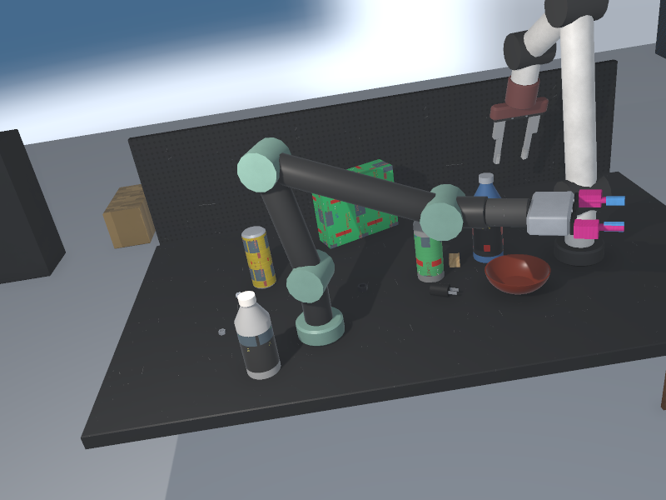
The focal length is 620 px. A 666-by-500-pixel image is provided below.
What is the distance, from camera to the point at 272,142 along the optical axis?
104.3cm

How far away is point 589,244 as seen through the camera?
1.27 meters

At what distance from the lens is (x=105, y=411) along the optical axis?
1080 mm

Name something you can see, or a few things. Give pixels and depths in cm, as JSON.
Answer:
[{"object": "bowl", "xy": [517, 273], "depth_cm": 126.7}, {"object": "bottle", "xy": [256, 337], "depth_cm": 105.4}, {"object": "charger", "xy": [442, 289], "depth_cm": 123.2}, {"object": "can", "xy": [259, 257], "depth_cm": 133.2}]

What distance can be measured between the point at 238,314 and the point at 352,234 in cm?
51.9

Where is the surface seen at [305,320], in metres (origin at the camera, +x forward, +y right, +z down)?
(1.173, -0.053, 0.134)

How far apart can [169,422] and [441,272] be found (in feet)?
2.02

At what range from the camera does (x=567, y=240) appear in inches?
50.53

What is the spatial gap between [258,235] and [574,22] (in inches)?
28.79

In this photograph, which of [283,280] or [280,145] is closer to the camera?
[280,145]

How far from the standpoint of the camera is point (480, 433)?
5.885ft

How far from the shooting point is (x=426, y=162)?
167.5 centimetres

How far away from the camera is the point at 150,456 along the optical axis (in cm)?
190.4

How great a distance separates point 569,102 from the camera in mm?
1163

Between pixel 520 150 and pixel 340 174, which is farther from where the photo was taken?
pixel 520 150

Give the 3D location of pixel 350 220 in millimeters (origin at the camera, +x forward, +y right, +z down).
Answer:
(1490, 43, -71)

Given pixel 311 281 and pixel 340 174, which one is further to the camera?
pixel 311 281

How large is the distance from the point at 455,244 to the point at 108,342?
5.427 ft
